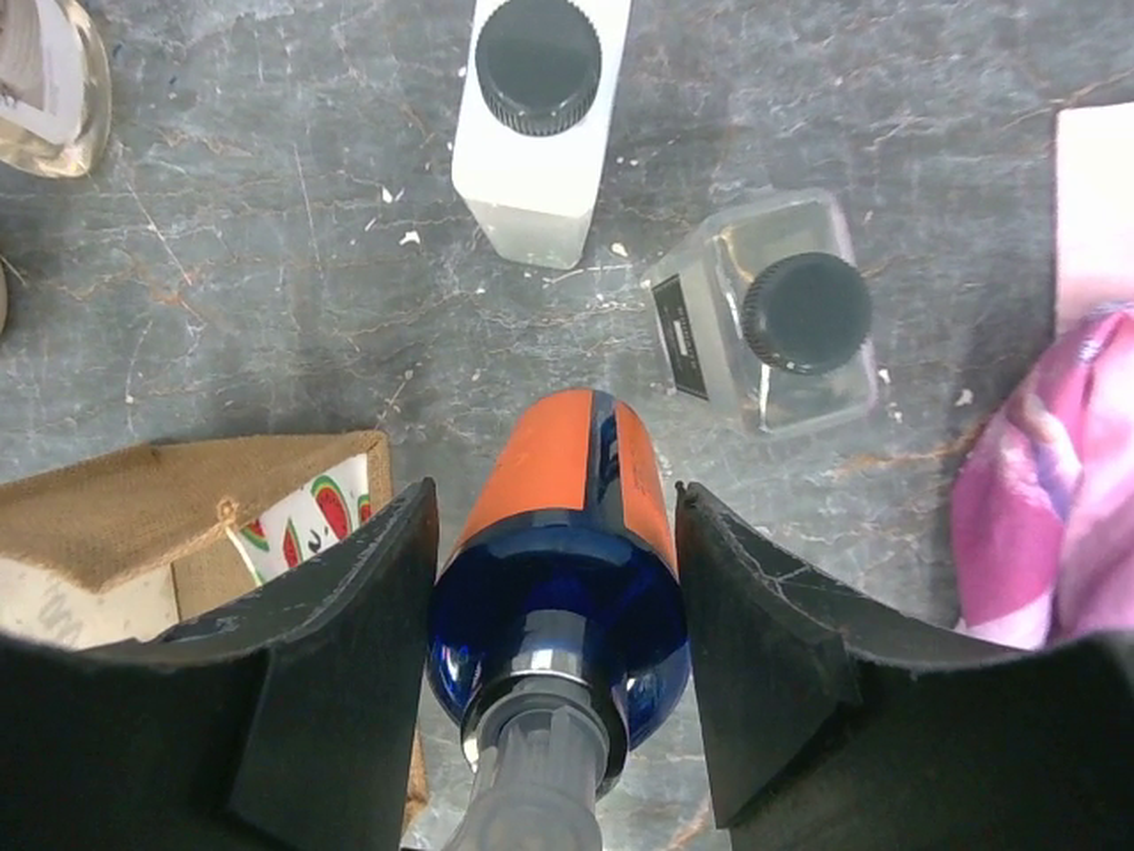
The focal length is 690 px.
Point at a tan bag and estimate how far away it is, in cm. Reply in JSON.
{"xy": [119, 545], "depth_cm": 25.0}
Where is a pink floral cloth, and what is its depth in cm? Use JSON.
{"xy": [1046, 483], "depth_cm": 32.2}
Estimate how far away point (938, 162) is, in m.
0.365
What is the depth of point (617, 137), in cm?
36.2
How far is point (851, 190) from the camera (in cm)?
36.6
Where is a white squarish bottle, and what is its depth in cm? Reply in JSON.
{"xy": [544, 57], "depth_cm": 18.7}
